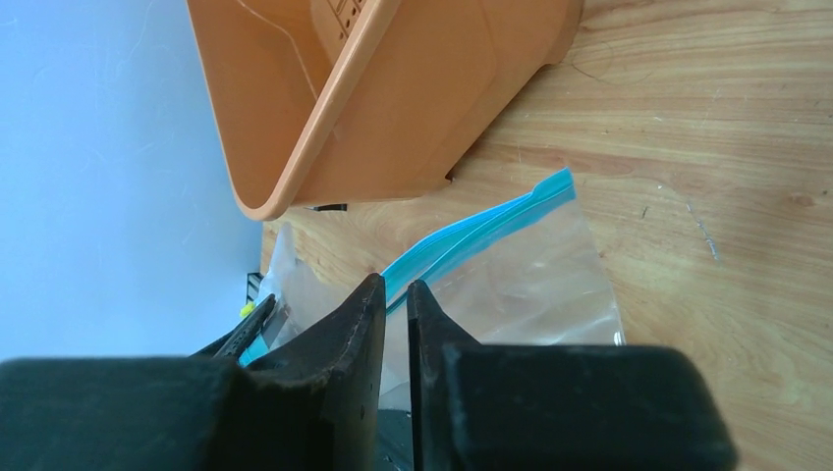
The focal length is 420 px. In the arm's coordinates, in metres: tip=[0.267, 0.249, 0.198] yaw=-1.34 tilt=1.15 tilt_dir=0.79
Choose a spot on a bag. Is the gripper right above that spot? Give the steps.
Bag: at (507, 265)
Spot straight below the gripper: (626, 260)
Error right in the image ≈ -0.094 m
Error up in the image ≈ -0.007 m
Image right, in the arm's axes = (cos(yaw), sin(yaw)) = (cos(-1.34), sin(-1.34)) = (0.229, -0.973)
Image up, in the arm's axes = (-sin(yaw), cos(yaw)) = (0.973, 0.229)
Move = error right · image right + error up · image up = -0.094 · (0.229, -0.973) + (-0.007) · (0.973, 0.229) = (-0.028, 0.090) m
New position = tip + move = (0.267, 0.249) + (-0.028, 0.090) = (0.239, 0.339) m
Distance to move = √((-0.028)² + 0.090²) = 0.094 m
Lined up (within 0.02 m)? 0.094 ≥ 0.02, so no
